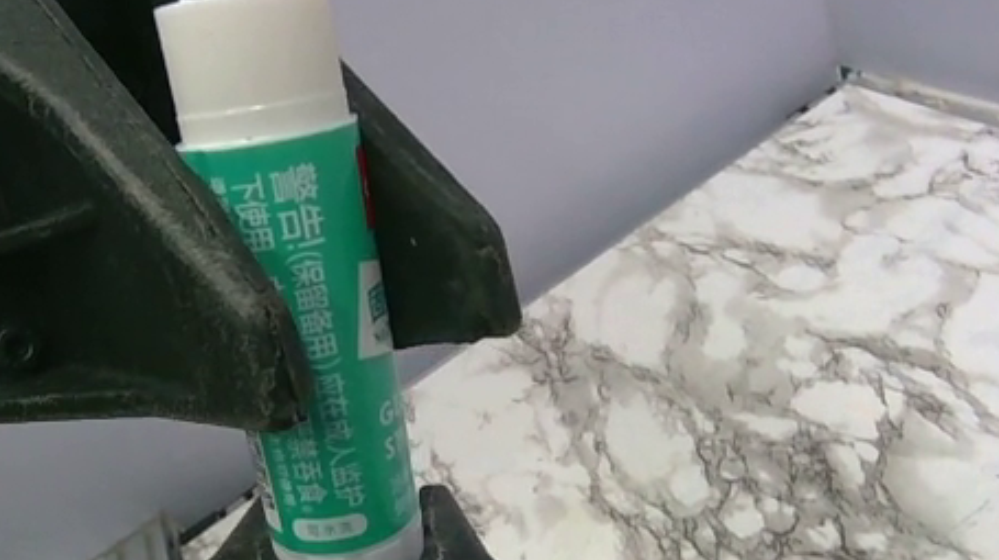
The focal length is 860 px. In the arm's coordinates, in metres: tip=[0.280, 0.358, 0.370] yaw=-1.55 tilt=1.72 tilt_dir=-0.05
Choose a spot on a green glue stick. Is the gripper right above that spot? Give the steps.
Green glue stick: pixel (268, 124)
Where the gripper would land: (370, 505)
Offset right in the picture ≈ 0.027 m, after correcting for the viewing angle (in raw pixels, the point is left of the landing spot)
Offset up in the picture ≈ -0.017 m, after correcting for the viewing angle (in raw pixels, the point is above the landing spot)
Picture right, in the arm's axes = (cos(yaw), sin(yaw)) = (cos(-1.55), sin(-1.55)) = (0.021, -1.000)
Picture up, in the arm's axes = (-sin(yaw), cos(yaw)) = (1.000, 0.021)
Move = offset right × picture right + offset up × picture up = 0.027 × (0.021, -1.000) + (-0.017) × (1.000, 0.021) = (-0.016, -0.027) m
Target = tip + move = (0.280, 0.358) + (-0.016, -0.027) = (0.264, 0.331) m
Distance to move = √((-0.016)² + (-0.027)²) = 0.031 m
Lined up (within 0.02 m)? 0.031 ≥ 0.02, so no
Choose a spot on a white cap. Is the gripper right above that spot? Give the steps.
White cap: pixel (249, 51)
Where the gripper would land: (370, 505)
Offset right in the picture ≈ 0.028 m, after correcting for the viewing angle (in raw pixels, the point is left of the landing spot)
Offset up in the picture ≈ -0.015 m, after correcting for the viewing angle (in raw pixels, the point is above the landing spot)
Picture right, in the arm's axes = (cos(yaw), sin(yaw)) = (cos(-1.55), sin(-1.55)) = (0.021, -1.000)
Picture up, in the arm's axes = (-sin(yaw), cos(yaw)) = (1.000, 0.021)
Move = offset right × picture right + offset up × picture up = 0.028 × (0.021, -1.000) + (-0.015) × (1.000, 0.021) = (-0.014, -0.028) m
Target = tip + move = (0.280, 0.358) + (-0.014, -0.028) = (0.266, 0.330) m
Distance to move = √((-0.014)² + (-0.028)²) = 0.031 m
Lined up (within 0.02 m)? 0.031 ≥ 0.02, so no
